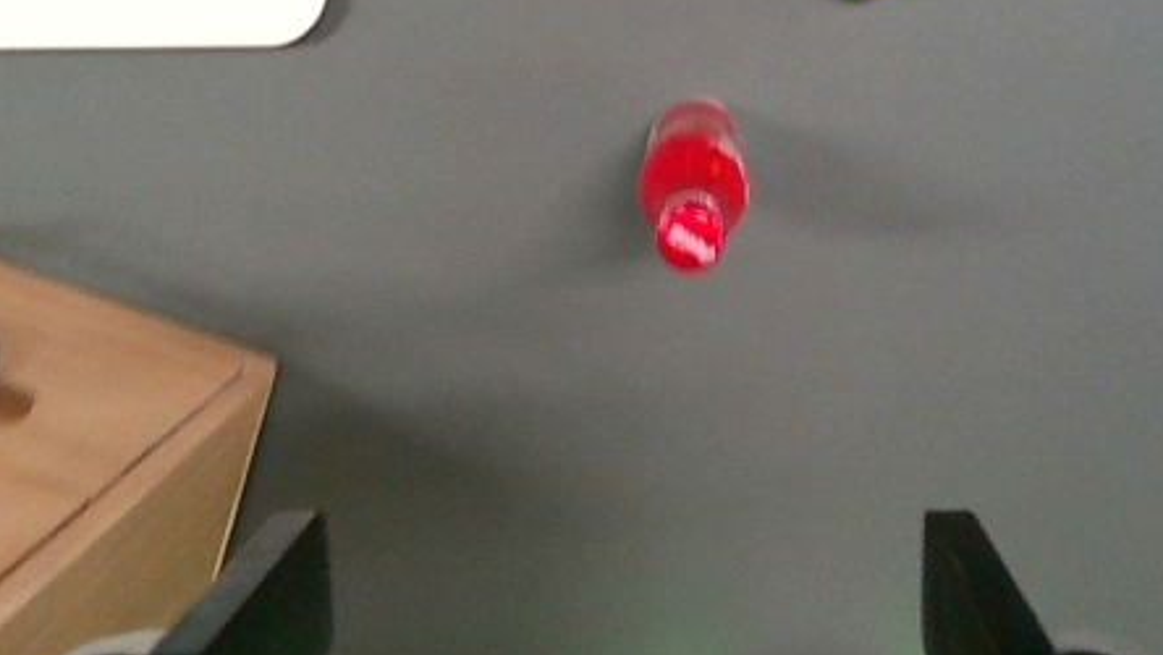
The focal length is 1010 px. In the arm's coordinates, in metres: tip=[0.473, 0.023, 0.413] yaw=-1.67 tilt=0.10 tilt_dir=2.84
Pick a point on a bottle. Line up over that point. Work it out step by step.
Bottle: at (692, 189)
Going straight down, the gripper lands at: (671, 150)
Gap right in the picture ≈ 0.009 m
Gap up in the picture ≈ -0.009 m
Picture right, in the arm's axes = (cos(yaw), sin(yaw)) = (cos(-1.67), sin(-1.67)) = (-0.099, -0.995)
Picture up, in the arm's axes = (-sin(yaw), cos(yaw)) = (0.995, -0.099)
Move = gap right × picture right + gap up × picture up = 0.009 × (-0.099, -0.995) + (-0.009) × (0.995, -0.099) = (-0.010, -0.008) m
Goal = tip + move = (0.473, 0.023) + (-0.010, -0.008) = (0.463, 0.015) m
Length of the move = √((-0.010)² + (-0.008)²) = 0.013 m
Lined up before moving (within 0.02 m)? 0.013 < 0.02, so yes
